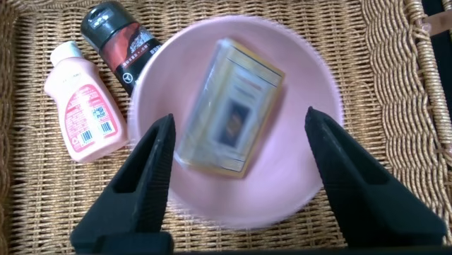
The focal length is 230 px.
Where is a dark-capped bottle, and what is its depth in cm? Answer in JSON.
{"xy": [121, 39], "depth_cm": 19.7}
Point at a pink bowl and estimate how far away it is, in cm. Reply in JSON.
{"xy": [296, 170], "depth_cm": 17.7}
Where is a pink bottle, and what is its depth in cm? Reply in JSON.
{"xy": [80, 103], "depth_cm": 20.2}
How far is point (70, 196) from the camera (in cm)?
22.1
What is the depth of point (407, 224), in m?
0.063
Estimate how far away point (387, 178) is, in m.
0.078
